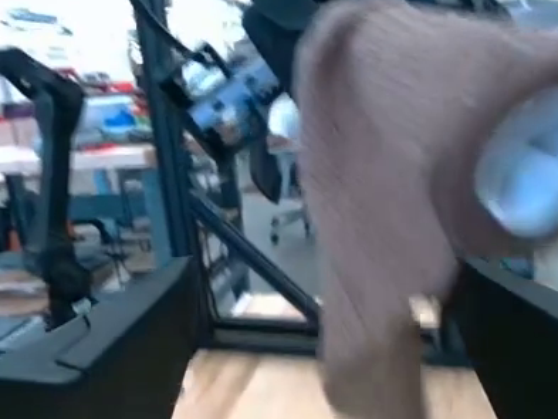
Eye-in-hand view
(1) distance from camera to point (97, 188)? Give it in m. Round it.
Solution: 2.1 m
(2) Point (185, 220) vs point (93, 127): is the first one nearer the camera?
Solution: yes
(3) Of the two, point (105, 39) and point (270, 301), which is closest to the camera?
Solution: point (270, 301)
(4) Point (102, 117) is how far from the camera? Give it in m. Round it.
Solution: 1.8 m
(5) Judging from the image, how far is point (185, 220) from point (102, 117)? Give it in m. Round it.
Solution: 1.3 m
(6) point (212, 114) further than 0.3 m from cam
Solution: no
